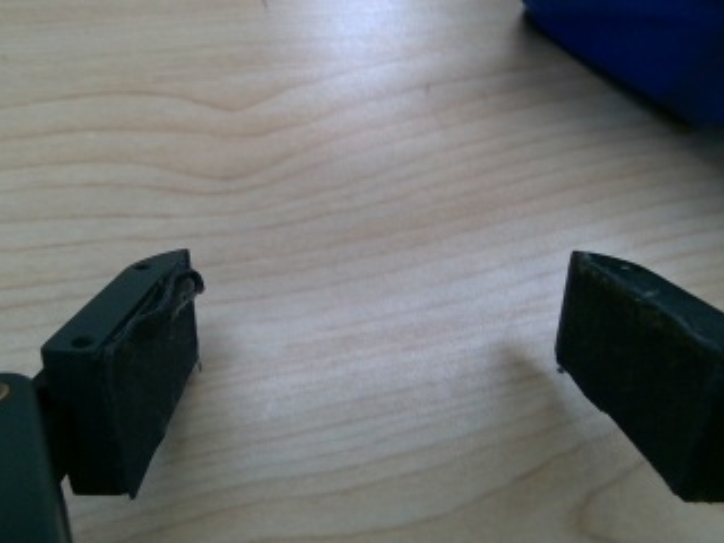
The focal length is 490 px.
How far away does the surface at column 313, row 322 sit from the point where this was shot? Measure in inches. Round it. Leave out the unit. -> 4
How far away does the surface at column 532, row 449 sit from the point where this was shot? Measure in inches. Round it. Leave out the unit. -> 4
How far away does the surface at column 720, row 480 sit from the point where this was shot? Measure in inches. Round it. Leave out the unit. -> 3
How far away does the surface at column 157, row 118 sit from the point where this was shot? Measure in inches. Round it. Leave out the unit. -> 5
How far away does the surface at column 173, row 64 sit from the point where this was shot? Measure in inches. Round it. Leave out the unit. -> 6
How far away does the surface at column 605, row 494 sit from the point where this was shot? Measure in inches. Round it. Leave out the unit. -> 4
